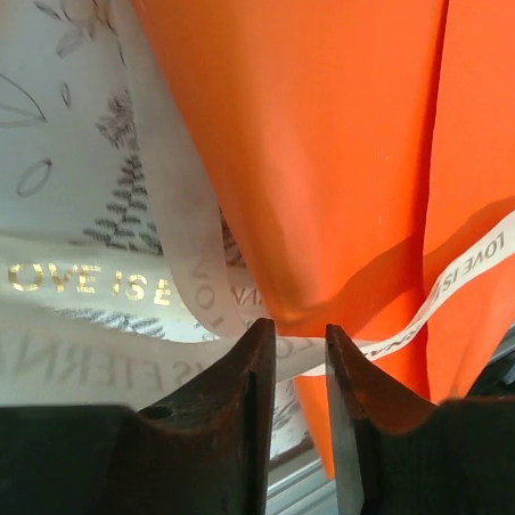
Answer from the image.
Prompt: If an editor dragged the two together until they overlapped, respecting occlusion by depth, which of the ribbon at (472, 255) or the bright orange folded paper cone at (323, 158) would get covered?
Response: the ribbon

Prompt: If image x increased to the left instead, would the x of the bright orange folded paper cone at (323, 158) minus the x of the ribbon at (472, 255) be negative or positive?
Response: positive

Prompt: If the photo is rotated 90 degrees clockwise, which ends up farther right: the bright orange folded paper cone at (323, 158) or the ribbon at (472, 255)?
Response: the bright orange folded paper cone

Prompt: If the photo were cut vertically halfway between the bright orange folded paper cone at (323, 158) and the ribbon at (472, 255), would the ribbon at (472, 255) be on the right or left piece?
Response: right

